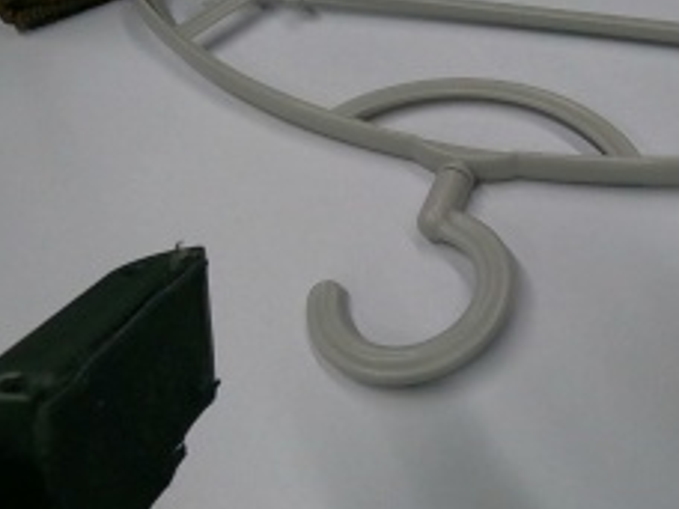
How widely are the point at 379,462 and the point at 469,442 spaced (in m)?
0.025

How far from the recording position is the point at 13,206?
27.7 centimetres

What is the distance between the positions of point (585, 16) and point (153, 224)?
203 mm

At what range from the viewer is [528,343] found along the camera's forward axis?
0.187m

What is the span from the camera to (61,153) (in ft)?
0.962

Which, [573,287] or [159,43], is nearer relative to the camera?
[573,287]

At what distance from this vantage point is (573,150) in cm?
23.2

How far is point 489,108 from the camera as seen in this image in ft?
0.839

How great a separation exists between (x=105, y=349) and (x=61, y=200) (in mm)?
223

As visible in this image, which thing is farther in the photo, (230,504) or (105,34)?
(105,34)

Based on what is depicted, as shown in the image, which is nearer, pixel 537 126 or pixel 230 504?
pixel 230 504

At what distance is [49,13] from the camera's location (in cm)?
35.9

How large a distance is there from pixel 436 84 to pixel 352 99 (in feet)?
0.117

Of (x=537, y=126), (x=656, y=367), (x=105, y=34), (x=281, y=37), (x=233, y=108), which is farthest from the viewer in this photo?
(x=105, y=34)

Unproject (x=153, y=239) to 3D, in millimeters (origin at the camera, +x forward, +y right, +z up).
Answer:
(248, -66, 6)

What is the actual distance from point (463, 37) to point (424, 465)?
0.658 ft

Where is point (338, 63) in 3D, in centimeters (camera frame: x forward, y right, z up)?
(29.6, 0.0, 8.7)

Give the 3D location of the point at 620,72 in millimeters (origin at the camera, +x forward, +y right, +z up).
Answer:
(254, 118, 76)

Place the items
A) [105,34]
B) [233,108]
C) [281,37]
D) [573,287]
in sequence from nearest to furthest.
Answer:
1. [573,287]
2. [233,108]
3. [281,37]
4. [105,34]

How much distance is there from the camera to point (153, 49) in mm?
333

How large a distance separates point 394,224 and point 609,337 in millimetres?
83

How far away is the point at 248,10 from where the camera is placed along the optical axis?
0.341m

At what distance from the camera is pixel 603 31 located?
0.887 feet
